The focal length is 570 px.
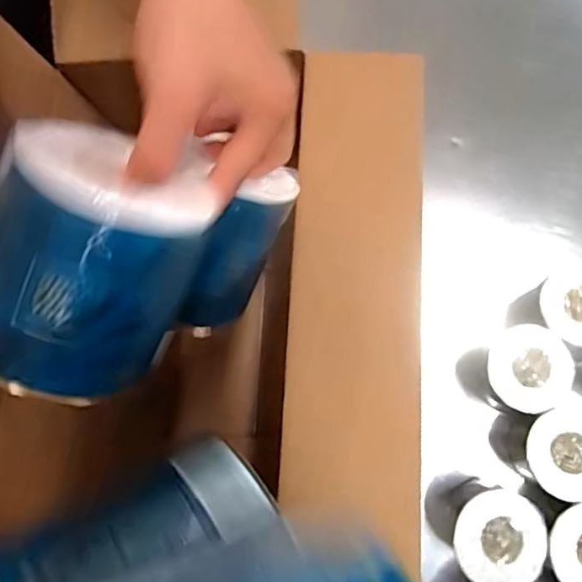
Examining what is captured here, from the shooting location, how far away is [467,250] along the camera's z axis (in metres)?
0.76

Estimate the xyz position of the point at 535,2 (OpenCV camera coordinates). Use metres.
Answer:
(0.465, -0.552, 0.988)

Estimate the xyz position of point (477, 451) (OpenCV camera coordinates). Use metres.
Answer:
(0.248, 0.209, 0.730)

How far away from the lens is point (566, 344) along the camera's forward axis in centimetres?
58.7

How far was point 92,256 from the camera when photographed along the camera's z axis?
0.884ft

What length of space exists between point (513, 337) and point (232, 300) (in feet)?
1.18

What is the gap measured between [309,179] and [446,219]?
0.38m

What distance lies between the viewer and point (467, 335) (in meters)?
0.75

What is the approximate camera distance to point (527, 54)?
1036 mm

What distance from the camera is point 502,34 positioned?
105.0 centimetres

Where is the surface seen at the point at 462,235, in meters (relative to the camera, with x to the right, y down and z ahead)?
(0.241, -0.078, 0.760)

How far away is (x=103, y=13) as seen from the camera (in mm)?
472

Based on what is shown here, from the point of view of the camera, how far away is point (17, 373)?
0.28 m

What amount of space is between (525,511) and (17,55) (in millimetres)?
597

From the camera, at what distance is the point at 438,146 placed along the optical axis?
30.31 inches
